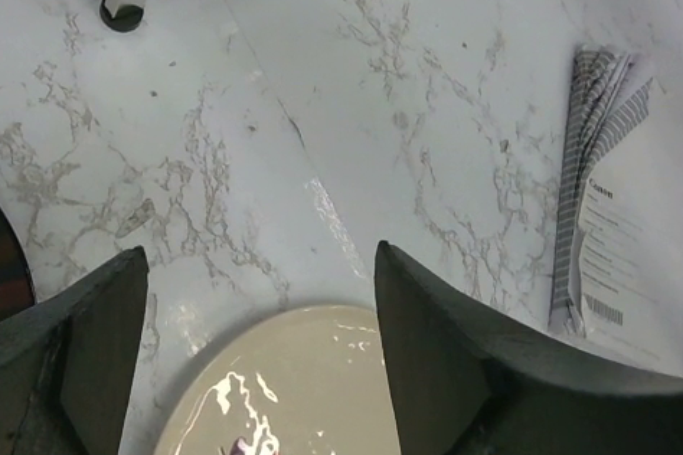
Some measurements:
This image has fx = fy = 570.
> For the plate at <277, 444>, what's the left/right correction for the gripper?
Right: 0.3 in.
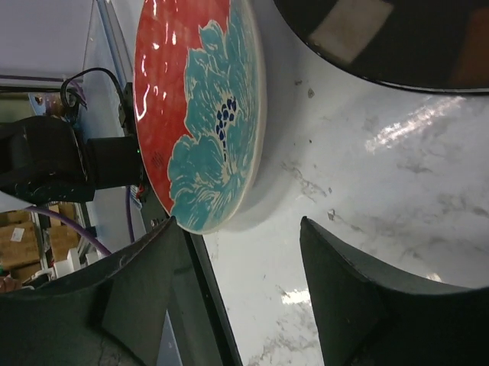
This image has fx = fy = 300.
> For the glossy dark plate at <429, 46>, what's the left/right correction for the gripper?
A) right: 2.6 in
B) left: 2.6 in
A
